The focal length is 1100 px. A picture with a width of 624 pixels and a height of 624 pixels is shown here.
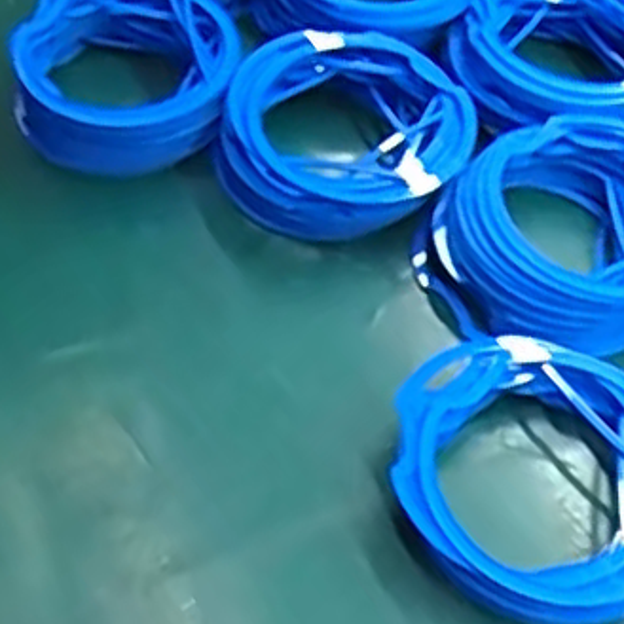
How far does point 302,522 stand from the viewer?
387mm

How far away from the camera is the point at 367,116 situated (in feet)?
1.714

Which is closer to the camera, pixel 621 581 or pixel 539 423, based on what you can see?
pixel 621 581

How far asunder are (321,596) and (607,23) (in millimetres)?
305

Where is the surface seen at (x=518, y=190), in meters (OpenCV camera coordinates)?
(0.089, -0.053, 0.473)

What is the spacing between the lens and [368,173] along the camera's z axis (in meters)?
0.447

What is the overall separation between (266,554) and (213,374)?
2.93 inches

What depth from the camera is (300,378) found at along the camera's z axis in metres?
0.423

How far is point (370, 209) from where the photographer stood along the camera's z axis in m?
0.441

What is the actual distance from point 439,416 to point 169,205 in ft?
0.509

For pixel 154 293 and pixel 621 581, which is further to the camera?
pixel 154 293

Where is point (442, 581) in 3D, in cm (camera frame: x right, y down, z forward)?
(4.4, 9.1, 37.4)

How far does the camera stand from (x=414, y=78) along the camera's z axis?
48.5 centimetres

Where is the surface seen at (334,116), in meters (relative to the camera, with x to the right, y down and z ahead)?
(0.011, -0.093, 0.518)

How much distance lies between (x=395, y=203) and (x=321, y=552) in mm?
145

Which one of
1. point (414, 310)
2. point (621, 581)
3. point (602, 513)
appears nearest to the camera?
point (621, 581)

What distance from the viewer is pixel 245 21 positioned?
529mm

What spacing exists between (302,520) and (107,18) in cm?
25.8

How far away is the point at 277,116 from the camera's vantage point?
1.653 ft

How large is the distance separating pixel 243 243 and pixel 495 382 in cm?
12.2

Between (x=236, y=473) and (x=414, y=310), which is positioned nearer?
(x=236, y=473)

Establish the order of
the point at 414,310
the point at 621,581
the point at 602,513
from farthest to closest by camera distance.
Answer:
the point at 414,310 → the point at 602,513 → the point at 621,581

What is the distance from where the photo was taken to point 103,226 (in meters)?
0.456
